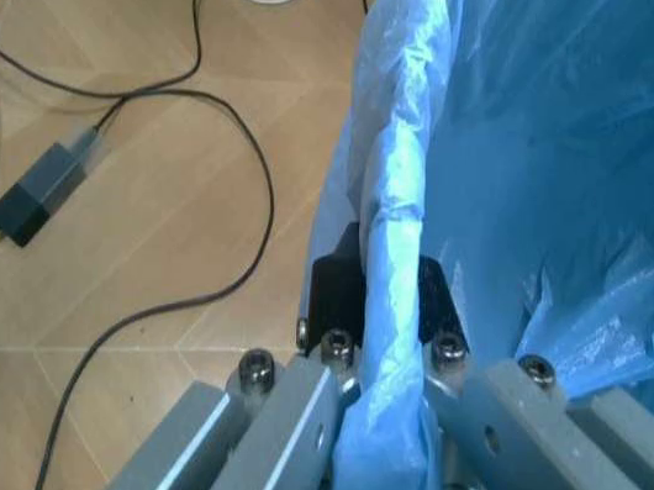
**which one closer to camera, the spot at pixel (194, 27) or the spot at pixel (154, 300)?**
the spot at pixel (154, 300)

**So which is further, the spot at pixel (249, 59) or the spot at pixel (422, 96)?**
the spot at pixel (249, 59)

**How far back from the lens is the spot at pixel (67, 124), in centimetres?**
70.4 centimeters

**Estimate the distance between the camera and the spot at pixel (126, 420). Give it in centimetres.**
54.8 centimeters

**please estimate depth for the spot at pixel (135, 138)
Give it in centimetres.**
70.6 centimeters

